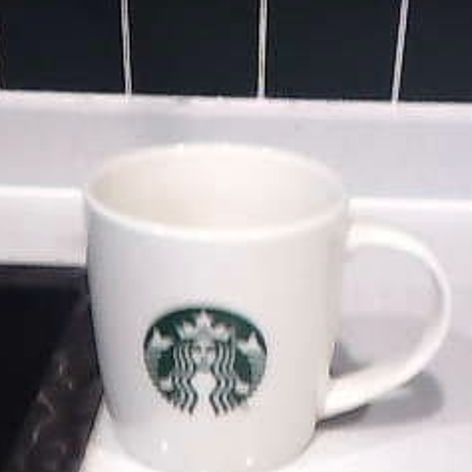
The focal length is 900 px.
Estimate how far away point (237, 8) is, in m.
0.499
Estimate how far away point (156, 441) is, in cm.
30.2
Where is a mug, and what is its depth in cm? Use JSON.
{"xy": [220, 307], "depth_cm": 26.5}
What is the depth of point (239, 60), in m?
0.513
